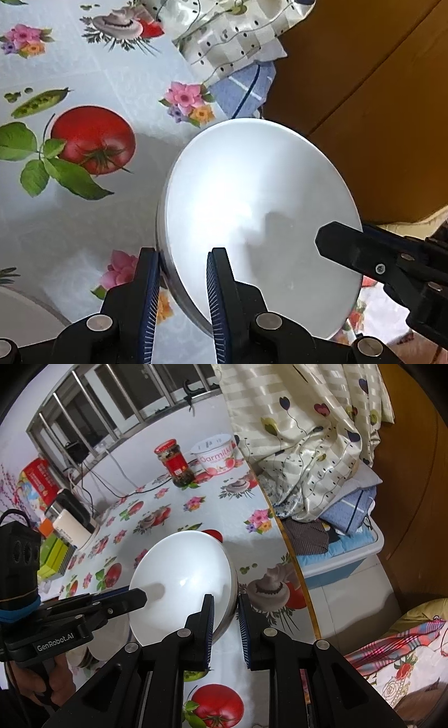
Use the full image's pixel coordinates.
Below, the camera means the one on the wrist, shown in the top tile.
Q1. Is the distance from the camera to point (38, 79) smaller than the distance from the camera to point (74, 17)? Write 1 for yes and 0 for no.
A1. 1

Q2. In this picture, how far from the camera is point (286, 9) (inches)? Just the number.
A2. 19.7

Q3. Tell me the distance from the viewpoint to point (100, 238). (in inches) Just the number.
A3. 8.3

Q4. What distance separates point (104, 161) from the camera (inches)? Just the number.
A4. 9.5

